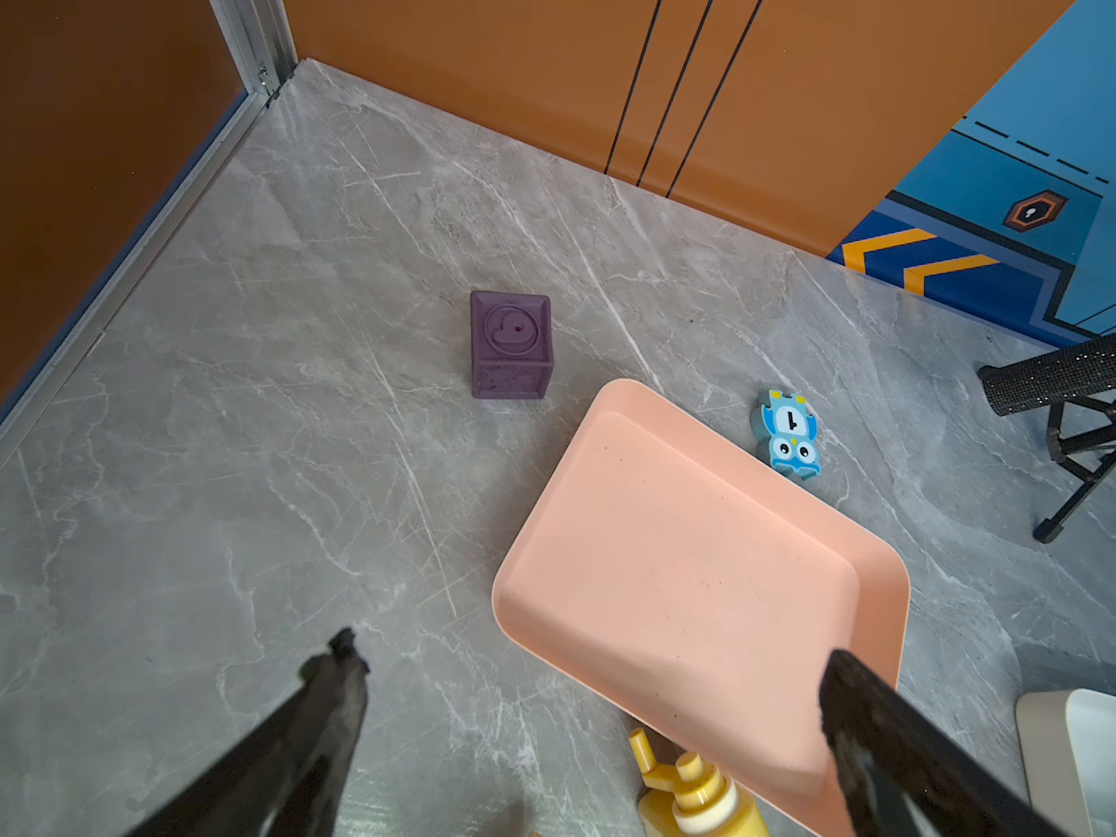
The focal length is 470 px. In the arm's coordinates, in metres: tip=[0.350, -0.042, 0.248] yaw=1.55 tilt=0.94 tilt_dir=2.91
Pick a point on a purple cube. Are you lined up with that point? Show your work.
Purple cube: pixel (512, 318)
Going straight down, the gripper lands at: (499, 656)
Gap right in the picture ≈ -0.014 m (measured in the arm's xy plane; from this camera angle, the point appears right of the landing spot)
Gap up in the picture ≈ 0.199 m
Picture right, in the arm's axes = (cos(yaw), sin(yaw)) = (cos(1.55), sin(1.55)) = (0.021, 1.000)
Picture up, in the arm's axes = (-sin(yaw), cos(yaw)) = (-1.000, 0.021)
Move = gap right × picture right + gap up × picture up = -0.014 × (0.021, 1.000) + 0.199 × (-1.000, 0.021) = (-0.199, -0.010) m
New position = tip + move = (0.350, -0.042) + (-0.199, -0.010) = (0.151, -0.052) m
Distance to move = √((-0.199)² + (-0.010)²) = 0.199 m
Lined up (within 0.02 m)? 0.199 ≥ 0.02, so no
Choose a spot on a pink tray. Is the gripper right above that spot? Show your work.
Pink tray: pixel (684, 579)
Going straight down, the gripper lands at: (499, 656)
Gap right in the picture ≈ 0.129 m
Gap up in the picture ≈ 0.047 m
Picture right, in the arm's axes = (cos(yaw), sin(yaw)) = (cos(1.55), sin(1.55)) = (0.021, 1.000)
Picture up, in the arm's axes = (-sin(yaw), cos(yaw)) = (-1.000, 0.021)
Move = gap right × picture right + gap up × picture up = 0.129 × (0.021, 1.000) + 0.047 × (-1.000, 0.021) = (-0.044, 0.130) m
New position = tip + move = (0.350, -0.042) + (-0.044, 0.130) = (0.306, 0.088) m
Distance to move = √((-0.044)² + 0.130²) = 0.137 m
Lined up (within 0.02 m)? 0.137 ≥ 0.02, so no
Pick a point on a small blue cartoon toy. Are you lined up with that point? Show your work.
Small blue cartoon toy: pixel (782, 416)
Going straight down, the gripper lands at: (499, 656)
Gap right in the picture ≈ 0.219 m
Gap up in the picture ≈ 0.172 m
Picture right, in the arm's axes = (cos(yaw), sin(yaw)) = (cos(1.55), sin(1.55)) = (0.021, 1.000)
Picture up, in the arm's axes = (-sin(yaw), cos(yaw)) = (-1.000, 0.021)
Move = gap right × picture right + gap up × picture up = 0.219 × (0.021, 1.000) + 0.172 × (-1.000, 0.021) = (-0.167, 0.223) m
New position = tip + move = (0.350, -0.042) + (-0.167, 0.223) = (0.183, 0.181) m
Distance to move = √((-0.167)² + 0.223²) = 0.279 m
Lined up (within 0.02 m)? 0.279 ≥ 0.02, so no
